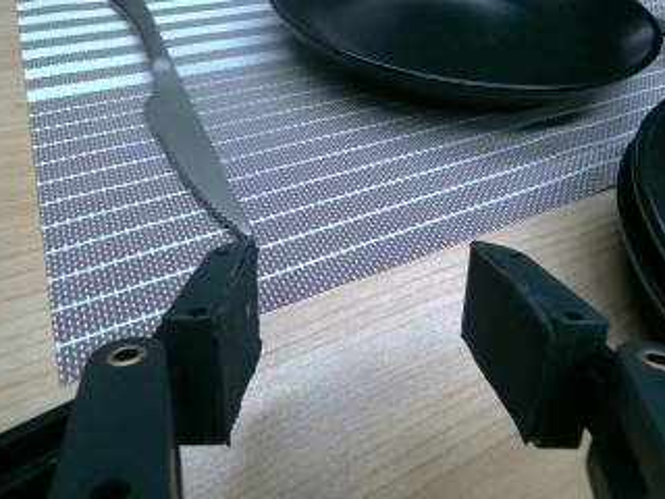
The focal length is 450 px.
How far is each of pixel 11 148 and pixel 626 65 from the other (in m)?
0.276

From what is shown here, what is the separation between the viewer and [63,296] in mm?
135

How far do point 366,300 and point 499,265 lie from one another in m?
0.062

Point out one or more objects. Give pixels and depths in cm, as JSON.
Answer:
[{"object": "knife", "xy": [185, 134], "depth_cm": 19.1}]

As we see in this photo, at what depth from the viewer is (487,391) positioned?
0.126 metres

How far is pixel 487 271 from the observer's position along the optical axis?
0.289 ft

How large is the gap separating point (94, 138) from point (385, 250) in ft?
0.433

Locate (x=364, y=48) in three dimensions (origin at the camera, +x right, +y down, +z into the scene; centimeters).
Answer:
(1.7, -11.0, 24.8)

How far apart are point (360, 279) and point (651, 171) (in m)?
0.093

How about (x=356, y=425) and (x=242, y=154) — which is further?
(x=242, y=154)

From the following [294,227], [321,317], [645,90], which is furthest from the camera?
[645,90]

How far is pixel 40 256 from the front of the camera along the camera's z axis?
14.4 centimetres

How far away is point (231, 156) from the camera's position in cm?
18.6

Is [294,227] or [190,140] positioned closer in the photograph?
[294,227]

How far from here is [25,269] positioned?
14.1cm

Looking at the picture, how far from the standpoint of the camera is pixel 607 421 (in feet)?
0.211

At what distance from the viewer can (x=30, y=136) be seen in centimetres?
18.6

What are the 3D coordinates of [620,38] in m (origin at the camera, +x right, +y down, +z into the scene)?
(0.154, -0.113, 0.245)
